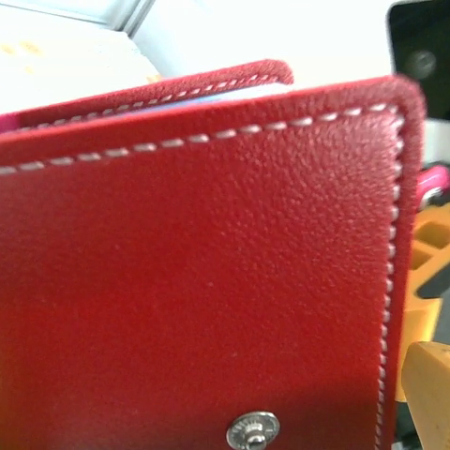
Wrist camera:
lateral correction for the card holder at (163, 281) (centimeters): left 1
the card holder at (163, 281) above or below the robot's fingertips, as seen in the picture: above
